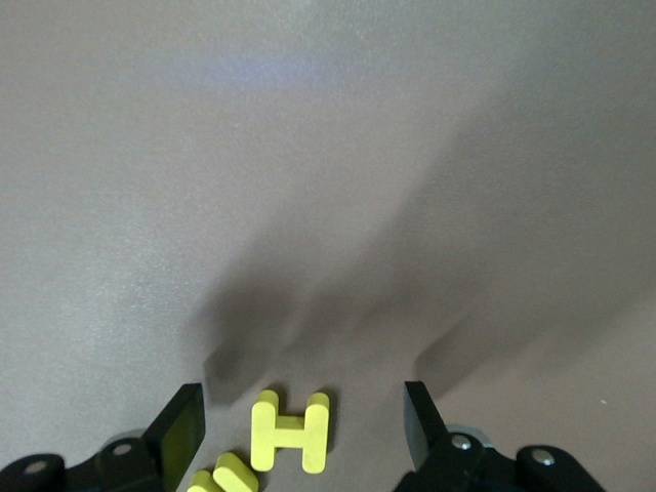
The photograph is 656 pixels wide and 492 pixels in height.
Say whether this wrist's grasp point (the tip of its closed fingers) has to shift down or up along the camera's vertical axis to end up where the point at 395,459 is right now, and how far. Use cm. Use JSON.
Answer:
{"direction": "down", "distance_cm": 2.9}

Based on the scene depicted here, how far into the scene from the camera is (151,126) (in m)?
0.134

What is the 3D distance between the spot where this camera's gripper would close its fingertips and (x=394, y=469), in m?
0.051

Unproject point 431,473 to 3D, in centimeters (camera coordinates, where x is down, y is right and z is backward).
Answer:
(5.2, 2.3, -9.0)

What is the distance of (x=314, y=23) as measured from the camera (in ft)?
0.416

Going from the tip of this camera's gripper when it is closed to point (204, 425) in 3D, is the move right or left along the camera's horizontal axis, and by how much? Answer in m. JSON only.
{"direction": "left", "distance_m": 0.037}

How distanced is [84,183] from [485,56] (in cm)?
14.3

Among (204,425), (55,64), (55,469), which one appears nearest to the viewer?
(55,469)

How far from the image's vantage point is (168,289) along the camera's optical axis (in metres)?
0.147

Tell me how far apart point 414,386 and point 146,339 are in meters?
0.103

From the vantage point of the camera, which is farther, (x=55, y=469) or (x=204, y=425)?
(x=204, y=425)

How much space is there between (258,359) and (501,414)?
0.332 ft

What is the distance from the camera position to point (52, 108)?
13.2cm

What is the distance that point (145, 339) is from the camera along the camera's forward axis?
15.1cm

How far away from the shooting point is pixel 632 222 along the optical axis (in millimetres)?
142

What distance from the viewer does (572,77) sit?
0.430 ft

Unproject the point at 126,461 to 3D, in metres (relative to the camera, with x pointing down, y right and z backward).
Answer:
(0.055, -0.053, -0.102)

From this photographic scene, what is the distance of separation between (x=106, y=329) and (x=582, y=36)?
19.7 cm

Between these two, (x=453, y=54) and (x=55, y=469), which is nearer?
(x=55, y=469)

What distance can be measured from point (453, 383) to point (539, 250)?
61 millimetres

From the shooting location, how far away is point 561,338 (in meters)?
0.153

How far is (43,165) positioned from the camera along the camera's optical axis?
0.136 metres

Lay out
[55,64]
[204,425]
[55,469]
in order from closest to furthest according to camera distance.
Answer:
1. [55,469]
2. [55,64]
3. [204,425]

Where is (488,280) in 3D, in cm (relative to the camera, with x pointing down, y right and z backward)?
(1.2, 5.9, -14.8)

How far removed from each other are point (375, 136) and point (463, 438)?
9.6cm

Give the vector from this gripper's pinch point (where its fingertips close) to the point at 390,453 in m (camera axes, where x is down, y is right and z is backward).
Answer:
(0.026, 0.036, -0.001)
